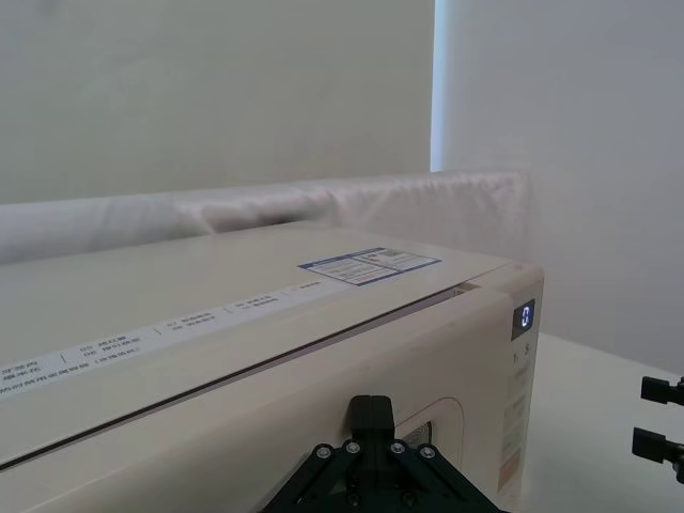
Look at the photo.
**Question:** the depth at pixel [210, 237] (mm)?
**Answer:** Around 424 millimetres

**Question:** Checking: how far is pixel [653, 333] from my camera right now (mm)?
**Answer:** Around 784 millimetres

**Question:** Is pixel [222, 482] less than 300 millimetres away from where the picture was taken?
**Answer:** Yep

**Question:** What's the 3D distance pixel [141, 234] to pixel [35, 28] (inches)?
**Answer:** Around 9.2 inches

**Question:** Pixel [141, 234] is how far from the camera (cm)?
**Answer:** Around 39.9 centimetres

